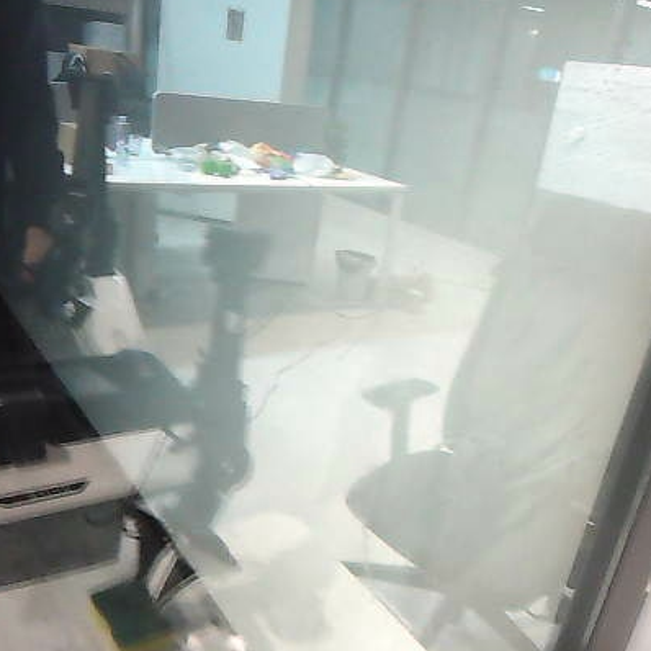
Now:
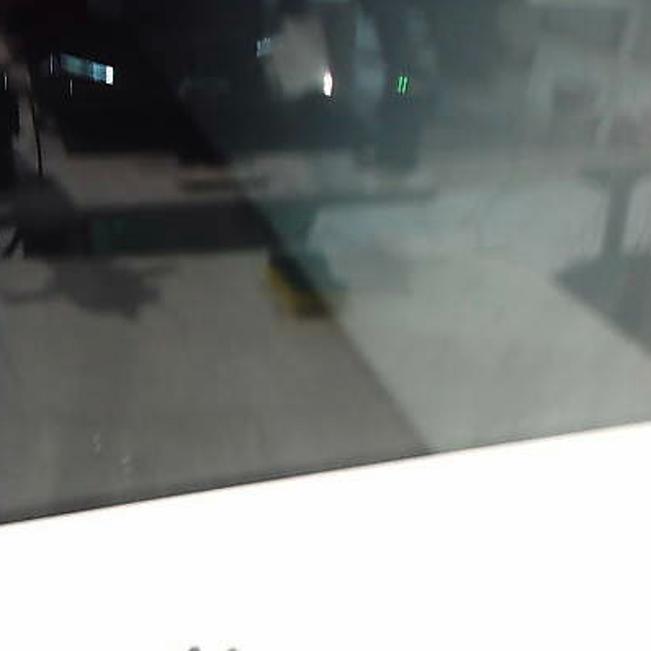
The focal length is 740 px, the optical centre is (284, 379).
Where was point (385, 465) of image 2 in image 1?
out of view
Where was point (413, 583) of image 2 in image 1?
out of view
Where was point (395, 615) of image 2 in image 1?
out of view
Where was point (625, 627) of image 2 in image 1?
out of view
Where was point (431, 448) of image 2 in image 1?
out of view
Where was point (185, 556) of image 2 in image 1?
out of view
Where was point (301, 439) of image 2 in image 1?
out of view
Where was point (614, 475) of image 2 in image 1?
out of view
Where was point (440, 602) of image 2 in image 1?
out of view
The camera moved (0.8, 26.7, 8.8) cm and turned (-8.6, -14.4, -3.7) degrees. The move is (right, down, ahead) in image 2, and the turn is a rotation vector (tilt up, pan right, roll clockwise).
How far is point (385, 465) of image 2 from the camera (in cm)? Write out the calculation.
Same point in image 1: out of view, so can't triangulate
Depth ≈ 61.3 cm
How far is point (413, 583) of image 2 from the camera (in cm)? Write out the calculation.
Same point in image 1: out of view, so can't triangulate
Depth ≈ 50.2 cm
